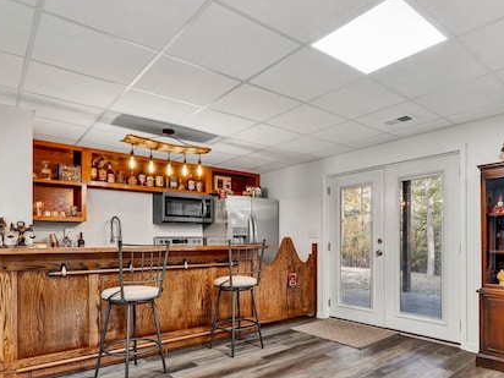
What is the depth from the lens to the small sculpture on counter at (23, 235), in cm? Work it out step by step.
Edges: (21, 221), (21, 246)
Physical span across the line of sight ≈ 24.2 cm
Apparent span = 246 − 221 = 25 px
Focal length ≈ 350 px
Depth = focal length × physical span ÷ apparent span = 350 × 24.2 ÷ 25 = 338.8 cm
